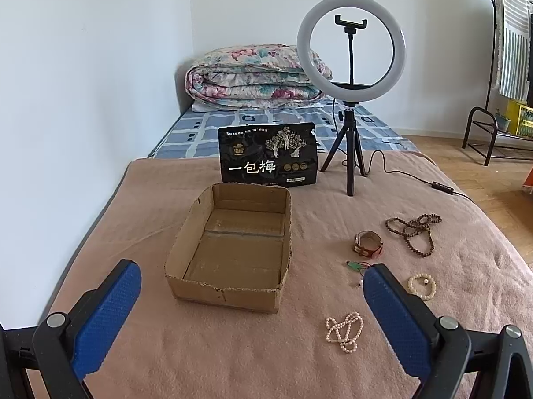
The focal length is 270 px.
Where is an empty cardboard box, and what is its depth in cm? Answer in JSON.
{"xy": [232, 246], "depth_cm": 48.0}
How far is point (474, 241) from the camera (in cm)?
43.6
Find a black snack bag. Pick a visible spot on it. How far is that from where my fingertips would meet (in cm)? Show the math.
Where the fingertips would meet: at (249, 257), depth ≈ 13.1 cm
Black snack bag: at (269, 161), depth ≈ 64.3 cm
Forward = object depth - fingertip depth = 64.3 - 13.1 = 51.2 cm
Right of the fingertips ≈ 4.7 cm
Down from the fingertips ≈ -9.6 cm
Straight-line distance = √(forward² + right² + down²) = √(51.2² + 4.7² + (-9.6)²) = 52.3 cm
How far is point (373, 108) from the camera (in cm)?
182.3
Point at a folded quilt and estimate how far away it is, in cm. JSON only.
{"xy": [256, 76], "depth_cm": 127.1}
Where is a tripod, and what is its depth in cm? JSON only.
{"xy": [350, 126], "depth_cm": 61.0}
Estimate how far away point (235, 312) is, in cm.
36.7
